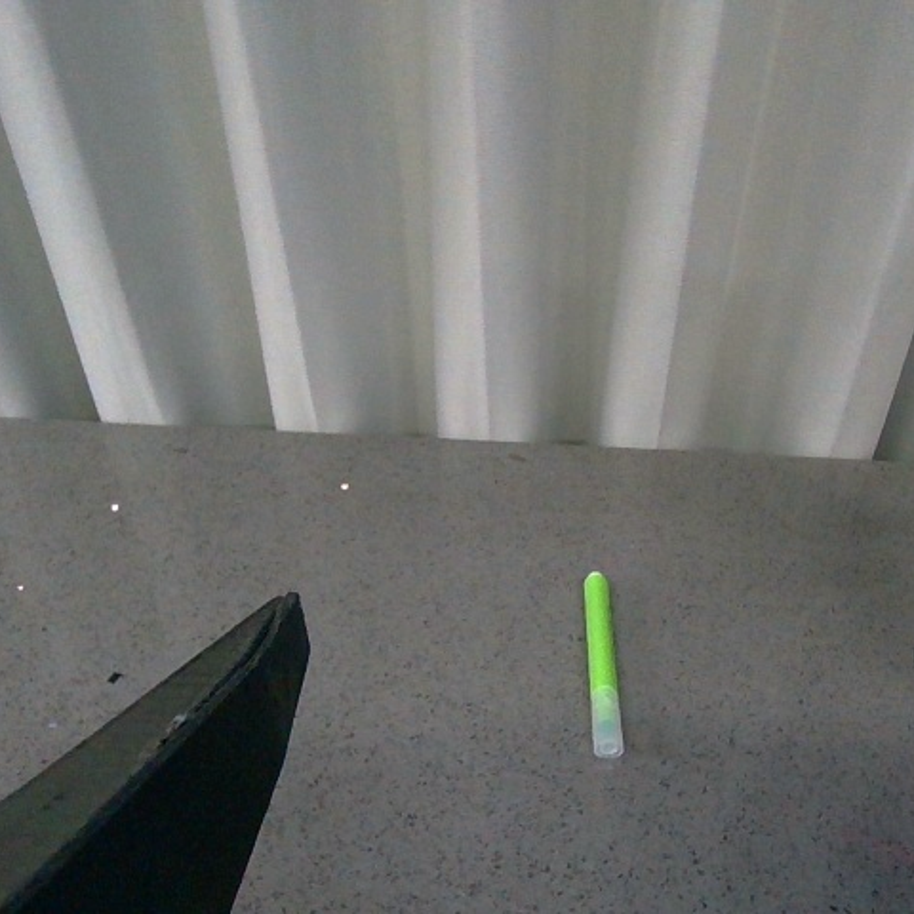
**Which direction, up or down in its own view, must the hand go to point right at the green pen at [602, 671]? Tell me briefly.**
Down, in the image.

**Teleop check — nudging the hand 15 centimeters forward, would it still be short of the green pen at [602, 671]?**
yes

